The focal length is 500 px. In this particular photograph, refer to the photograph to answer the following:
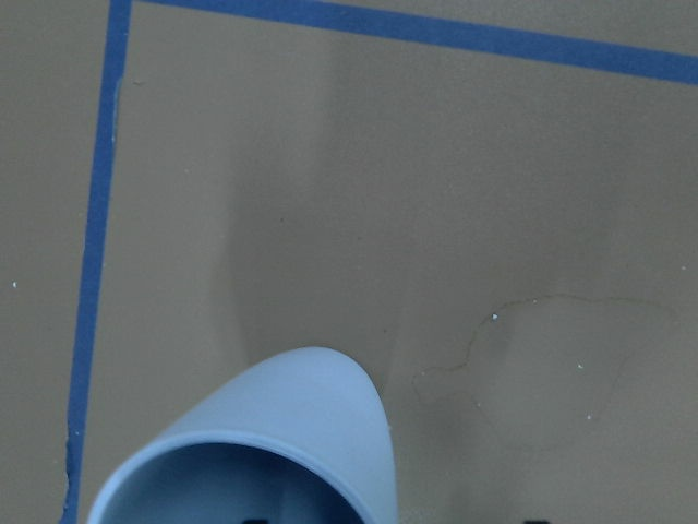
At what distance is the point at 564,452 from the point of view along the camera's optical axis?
21.7 cm

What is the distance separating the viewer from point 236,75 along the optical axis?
0.692ft

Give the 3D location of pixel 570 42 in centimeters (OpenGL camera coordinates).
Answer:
(8.5, 8.4, -19.3)

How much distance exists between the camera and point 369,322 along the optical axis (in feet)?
0.720

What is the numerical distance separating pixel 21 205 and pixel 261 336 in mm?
127

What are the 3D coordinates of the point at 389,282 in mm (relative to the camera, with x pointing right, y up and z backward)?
(17, -9, -216)

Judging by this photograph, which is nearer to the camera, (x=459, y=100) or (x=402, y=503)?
(x=459, y=100)

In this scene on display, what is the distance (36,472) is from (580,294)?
273mm

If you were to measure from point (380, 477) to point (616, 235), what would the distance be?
13.7 cm

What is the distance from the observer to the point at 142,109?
0.218m

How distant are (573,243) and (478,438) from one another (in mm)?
93

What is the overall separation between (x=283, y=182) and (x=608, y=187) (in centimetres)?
13.2

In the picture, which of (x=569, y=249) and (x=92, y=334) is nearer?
(x=569, y=249)

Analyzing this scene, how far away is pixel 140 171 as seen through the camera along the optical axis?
8.76 inches

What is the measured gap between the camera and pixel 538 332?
211 mm

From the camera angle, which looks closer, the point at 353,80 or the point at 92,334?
the point at 353,80

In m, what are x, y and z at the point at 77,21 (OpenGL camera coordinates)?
(-0.117, 0.103, -0.216)

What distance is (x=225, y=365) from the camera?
0.231 metres

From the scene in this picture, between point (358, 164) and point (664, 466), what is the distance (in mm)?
183

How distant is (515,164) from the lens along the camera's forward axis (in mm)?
202

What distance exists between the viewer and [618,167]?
19.8cm
